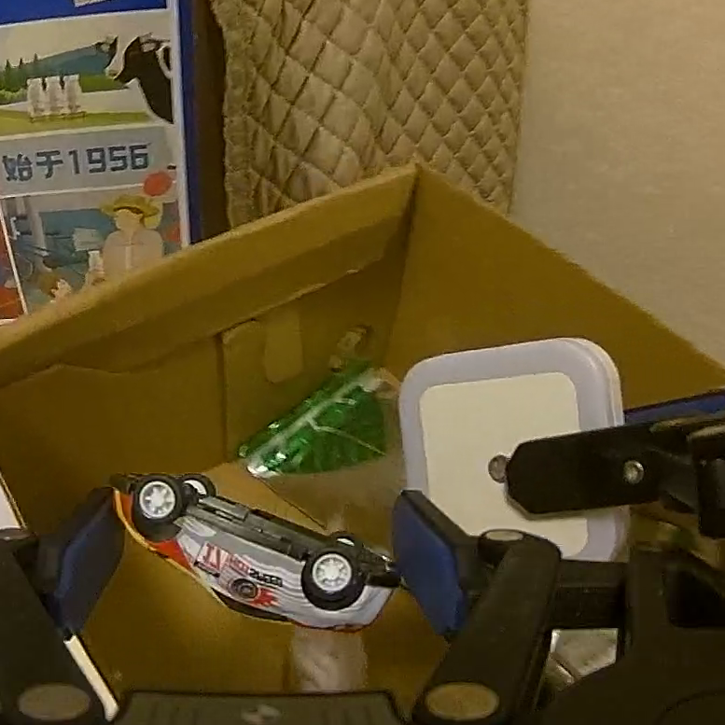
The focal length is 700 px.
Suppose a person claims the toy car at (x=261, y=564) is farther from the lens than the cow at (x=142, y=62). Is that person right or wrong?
wrong
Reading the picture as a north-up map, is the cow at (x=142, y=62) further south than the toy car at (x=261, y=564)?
no
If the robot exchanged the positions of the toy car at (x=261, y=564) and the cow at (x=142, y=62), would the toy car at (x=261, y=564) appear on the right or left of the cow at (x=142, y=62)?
left
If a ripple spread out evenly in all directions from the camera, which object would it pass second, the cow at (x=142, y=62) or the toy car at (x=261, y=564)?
the cow
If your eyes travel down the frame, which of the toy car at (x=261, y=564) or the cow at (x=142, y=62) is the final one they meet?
the toy car
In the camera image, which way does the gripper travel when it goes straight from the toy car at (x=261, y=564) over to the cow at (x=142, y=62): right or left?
left
